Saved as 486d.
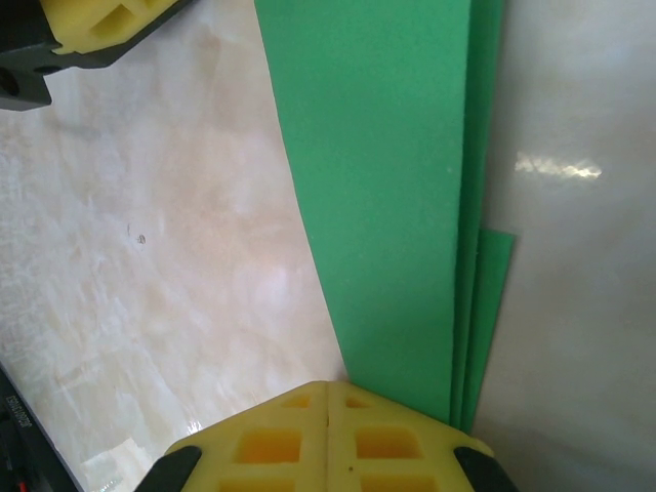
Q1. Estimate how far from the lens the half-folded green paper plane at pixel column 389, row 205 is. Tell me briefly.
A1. About 7.2 cm.

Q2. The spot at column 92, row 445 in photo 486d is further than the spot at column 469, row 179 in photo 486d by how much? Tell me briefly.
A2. Approximately 15.0 cm.

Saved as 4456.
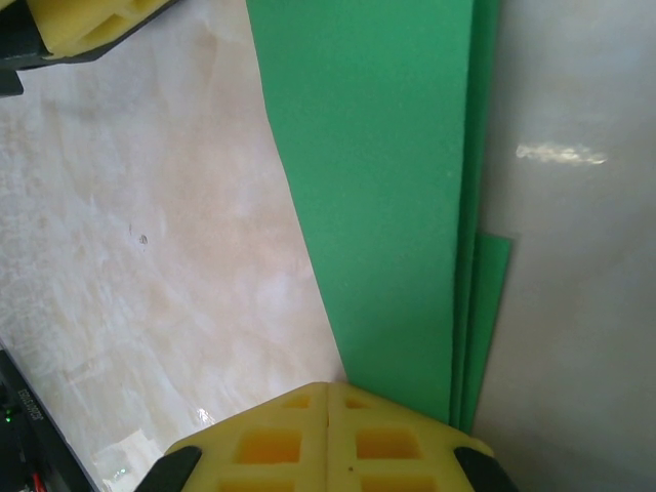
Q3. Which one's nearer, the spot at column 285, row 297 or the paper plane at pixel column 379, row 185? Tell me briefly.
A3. I'd say the paper plane at pixel column 379, row 185.

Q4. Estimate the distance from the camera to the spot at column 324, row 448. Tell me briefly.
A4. Approximately 6.3 cm.

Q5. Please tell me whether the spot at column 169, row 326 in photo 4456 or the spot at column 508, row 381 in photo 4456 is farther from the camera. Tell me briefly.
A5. The spot at column 169, row 326 in photo 4456.

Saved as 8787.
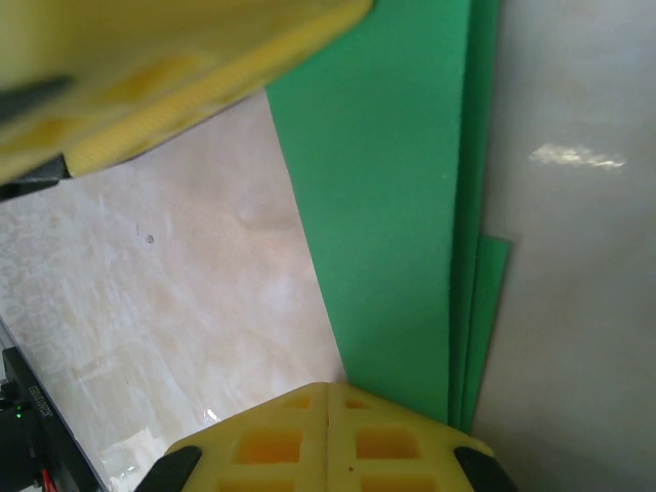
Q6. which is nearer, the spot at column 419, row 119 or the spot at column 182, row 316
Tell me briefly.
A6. The spot at column 419, row 119 is in front.

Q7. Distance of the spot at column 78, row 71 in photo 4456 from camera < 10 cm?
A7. No

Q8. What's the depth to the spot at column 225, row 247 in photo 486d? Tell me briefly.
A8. It's roughly 11.4 cm from the lens.

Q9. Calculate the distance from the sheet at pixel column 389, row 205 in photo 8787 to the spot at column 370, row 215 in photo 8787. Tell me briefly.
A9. roughly 0.5 cm

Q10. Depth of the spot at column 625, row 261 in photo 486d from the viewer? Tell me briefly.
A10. About 5.6 cm from the camera.

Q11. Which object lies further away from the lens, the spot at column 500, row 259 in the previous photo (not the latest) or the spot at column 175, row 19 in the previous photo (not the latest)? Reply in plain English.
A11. Farther: the spot at column 175, row 19 in the previous photo (not the latest)

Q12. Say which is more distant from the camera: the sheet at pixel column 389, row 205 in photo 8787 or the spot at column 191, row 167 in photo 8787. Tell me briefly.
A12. The spot at column 191, row 167 in photo 8787 is further.

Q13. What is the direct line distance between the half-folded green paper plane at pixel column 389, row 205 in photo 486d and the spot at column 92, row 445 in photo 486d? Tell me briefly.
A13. Somewhere around 22.7 cm.

